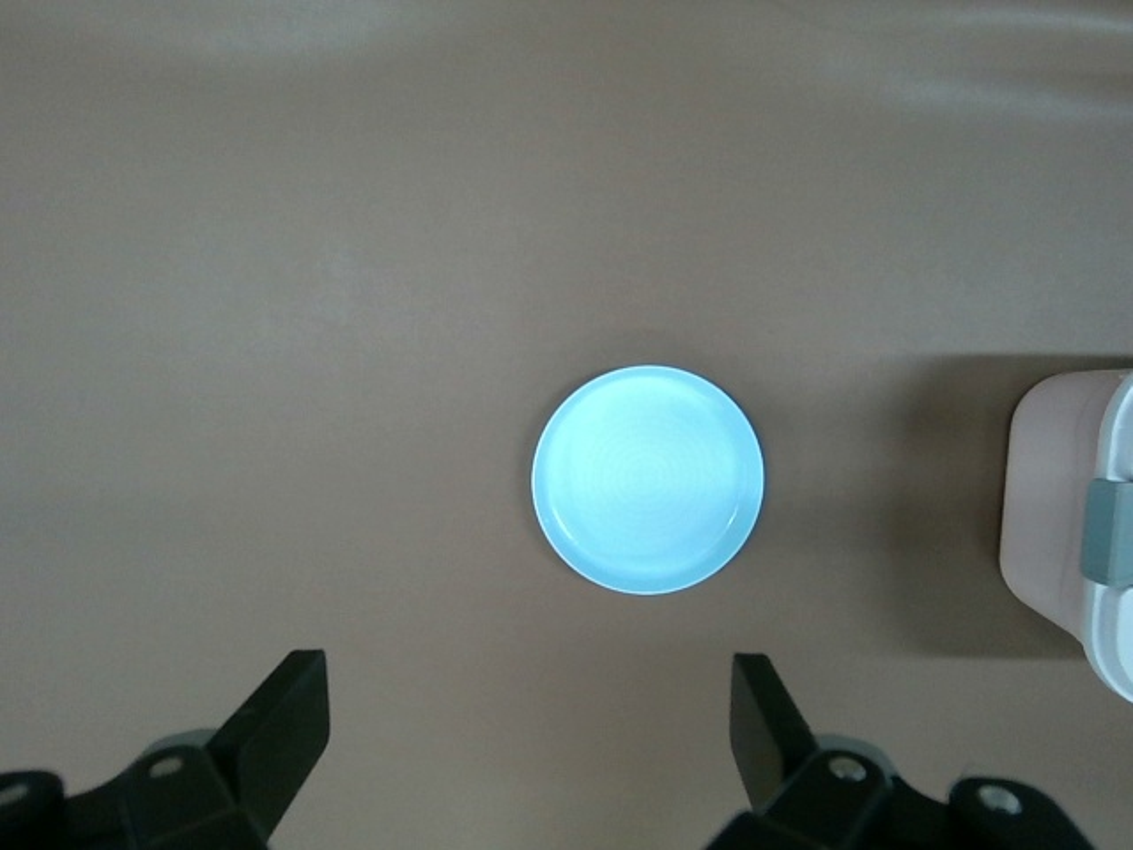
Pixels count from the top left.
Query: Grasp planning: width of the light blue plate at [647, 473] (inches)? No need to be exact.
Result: I'd put it at 7in.
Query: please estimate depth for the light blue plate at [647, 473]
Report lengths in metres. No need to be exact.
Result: Its depth is about 0.57m.
